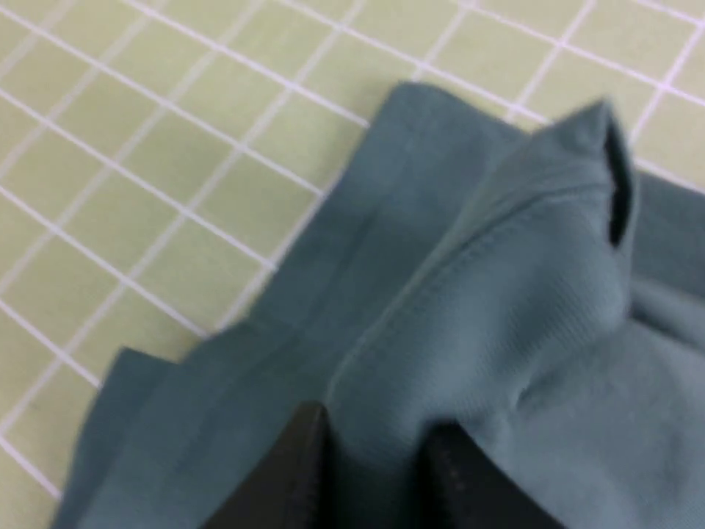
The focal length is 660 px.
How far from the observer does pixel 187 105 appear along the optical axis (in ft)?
1.114

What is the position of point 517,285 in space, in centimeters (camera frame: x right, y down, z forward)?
(2.5, 0.3, 10.3)

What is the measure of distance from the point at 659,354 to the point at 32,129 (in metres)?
0.313

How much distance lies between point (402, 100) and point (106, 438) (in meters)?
0.192

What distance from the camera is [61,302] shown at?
0.295 m

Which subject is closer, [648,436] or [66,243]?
[648,436]

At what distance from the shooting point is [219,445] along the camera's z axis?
0.246 metres

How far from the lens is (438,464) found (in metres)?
0.090

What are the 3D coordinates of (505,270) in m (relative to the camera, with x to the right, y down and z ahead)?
(0.024, 0.001, 0.103)

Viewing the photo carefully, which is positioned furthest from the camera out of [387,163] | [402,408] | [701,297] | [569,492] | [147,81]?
[147,81]

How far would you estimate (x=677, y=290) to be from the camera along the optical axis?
25.0cm

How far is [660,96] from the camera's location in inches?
11.61

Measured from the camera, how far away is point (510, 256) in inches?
4.07

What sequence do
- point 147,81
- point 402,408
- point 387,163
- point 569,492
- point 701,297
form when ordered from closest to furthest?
point 402,408 < point 569,492 < point 701,297 < point 387,163 < point 147,81

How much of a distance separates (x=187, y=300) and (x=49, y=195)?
10.0 cm

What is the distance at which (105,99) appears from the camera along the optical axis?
0.351 metres

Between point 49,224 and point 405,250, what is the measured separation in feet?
0.564

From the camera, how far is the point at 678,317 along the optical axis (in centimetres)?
23.9

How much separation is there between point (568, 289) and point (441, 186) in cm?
18.5

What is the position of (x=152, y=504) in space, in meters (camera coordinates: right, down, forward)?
(-0.073, 0.087, 0.240)

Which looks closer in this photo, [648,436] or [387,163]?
[648,436]

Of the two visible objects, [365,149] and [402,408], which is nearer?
[402,408]

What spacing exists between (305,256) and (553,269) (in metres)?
0.185
